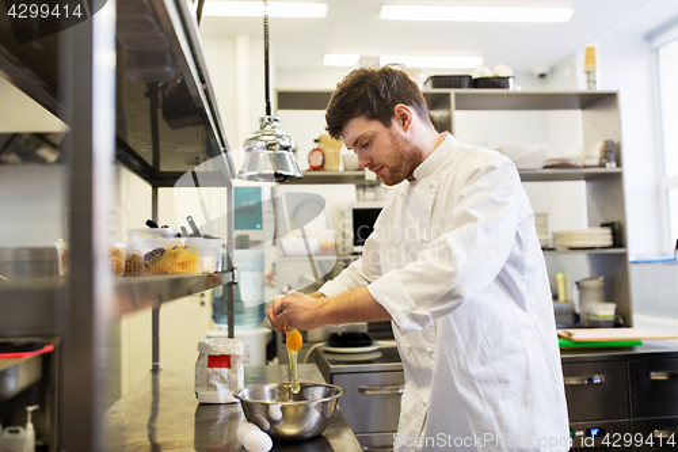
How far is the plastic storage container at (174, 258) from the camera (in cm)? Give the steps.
Endpoints: (141, 256), (202, 255)
Real size ≈ 11.2 cm
Size in the image = √((202 - 141)² + (256 - 255)²) = 61 px
Focal length ≈ 500 px
Distance from the camera = focal length · real size / size in the image = 500 · 11.2 / 61 = 91.8 cm
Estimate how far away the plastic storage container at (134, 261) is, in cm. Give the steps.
Endpoints: (133, 243), (133, 275)
Real size ≈ 5.4 cm
Size in the image = 275 - 243 = 32 px
Distance from the camera = focal length · real size / size in the image = 500 · 5.4 / 32 = 84.4 cm
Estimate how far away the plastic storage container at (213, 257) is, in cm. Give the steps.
Endpoints: (213, 238), (212, 273)
Real size ≈ 7.7 cm
Size in the image = √((213 - 212)² + (273 - 238)²) = 35 px
Distance from the camera = focal length · real size / size in the image = 500 · 7.7 / 35 = 110.0 cm
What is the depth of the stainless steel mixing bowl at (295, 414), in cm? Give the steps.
Endpoints: (233, 393), (344, 392)
Real size ≈ 24.1 cm
Size in the image = √((344 - 233)² + (393 - 392)²) = 111 px
Distance from the camera = focal length · real size / size in the image = 500 · 24.1 / 111 = 108.6 cm
